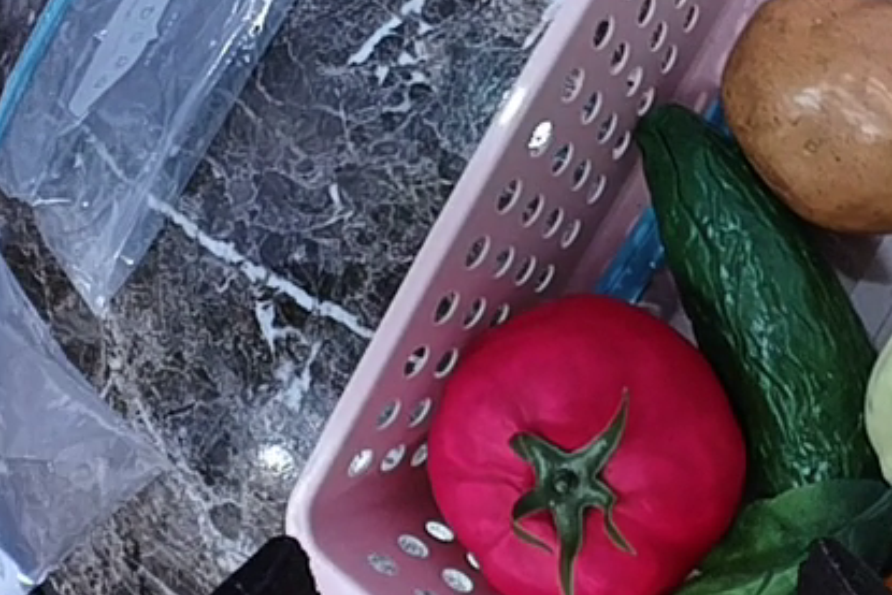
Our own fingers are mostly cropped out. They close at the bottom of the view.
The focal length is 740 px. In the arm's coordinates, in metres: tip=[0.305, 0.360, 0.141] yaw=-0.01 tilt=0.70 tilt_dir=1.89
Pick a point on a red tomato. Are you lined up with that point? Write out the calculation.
Red tomato: at (585, 465)
Where the gripper would land if lowered vertically: (631, 506)
Gap right in the image ≈ -0.009 m
Gap up in the image ≈ 0.009 m
Image right, in the arm's axes = (cos(yaw), sin(yaw)) = (cos(-0.01), sin(-0.01)) = (1.000, -0.010)
Image up, in the arm's axes = (-sin(yaw), cos(yaw)) = (0.010, 1.000)
Move = gap right · image right + gap up · image up = -0.009 · (1.000, -0.010) + 0.009 · (0.010, 1.000) = (-0.009, 0.009) m
Goal = tip + move = (0.305, 0.360) + (-0.009, 0.009) = (0.296, 0.369) m
Distance to move = √((-0.009)² + 0.009²) = 0.013 m
Lined up (within 0.02 m)? 0.013 < 0.02, so yes
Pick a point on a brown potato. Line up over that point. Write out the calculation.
Brown potato: at (886, 112)
Where the gripper would land if lowered vertically: (631, 506)
Gap right in the image ≈ 0.062 m
Gap up in the image ≈ 0.087 m
Image right, in the arm's axes = (cos(yaw), sin(yaw)) = (cos(-0.01), sin(-0.01)) = (1.000, -0.010)
Image up, in the arm's axes = (-sin(yaw), cos(yaw)) = (0.010, 1.000)
Move = gap right · image right + gap up · image up = 0.062 · (1.000, -0.010) + 0.087 · (0.010, 1.000) = (0.063, 0.086) m
Goal = tip + move = (0.305, 0.360) + (0.063, 0.086) = (0.368, 0.446) m
Distance to move = √(0.063² + 0.086²) = 0.107 m
Lined up before the move (within 0.02 m)? 0.107 ≥ 0.02, so no
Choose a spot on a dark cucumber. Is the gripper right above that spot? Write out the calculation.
Dark cucumber: at (785, 346)
Where the gripper would land if lowered vertically: (631, 506)
Gap right in the image ≈ 0.035 m
Gap up in the image ≈ 0.034 m
Image right, in the arm's axes = (cos(yaw), sin(yaw)) = (cos(-0.01), sin(-0.01)) = (1.000, -0.010)
Image up, in the arm's axes = (-sin(yaw), cos(yaw)) = (0.010, 1.000)
Move = gap right · image right + gap up · image up = 0.035 · (1.000, -0.010) + 0.034 · (0.010, 1.000) = (0.035, 0.034) m
Goal = tip + move = (0.305, 0.360) + (0.035, 0.034) = (0.340, 0.394) m
Distance to move = √(0.035² + 0.034²) = 0.049 m
Lined up (within 0.02 m)? 0.049 ≥ 0.02, so no
